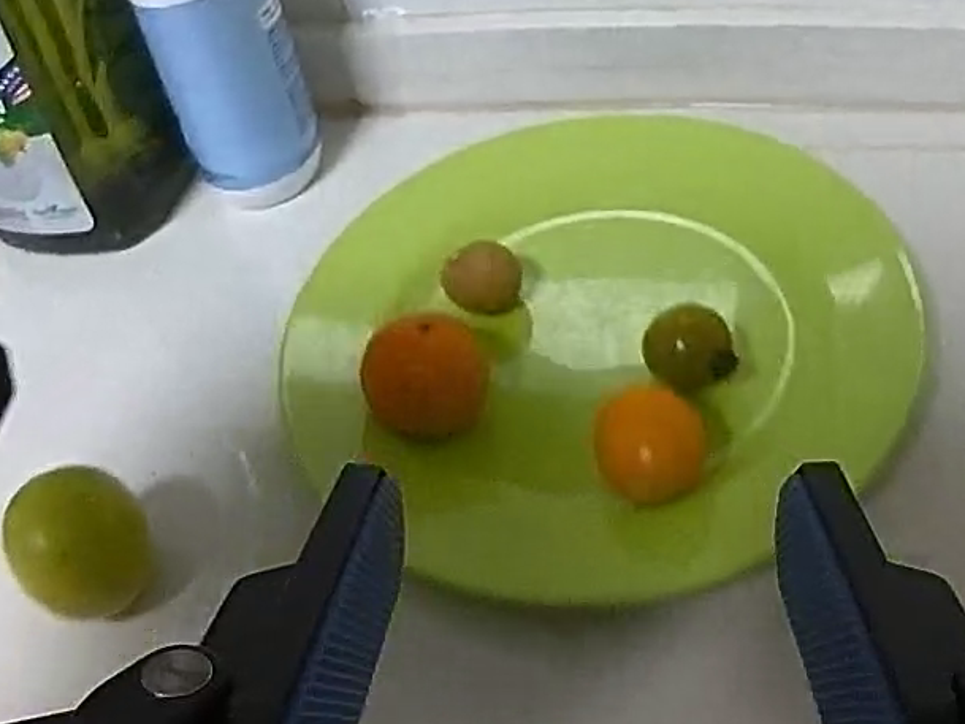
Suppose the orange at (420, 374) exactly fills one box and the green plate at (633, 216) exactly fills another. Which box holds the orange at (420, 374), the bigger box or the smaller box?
the smaller box

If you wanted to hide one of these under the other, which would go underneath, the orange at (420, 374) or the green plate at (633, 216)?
the orange

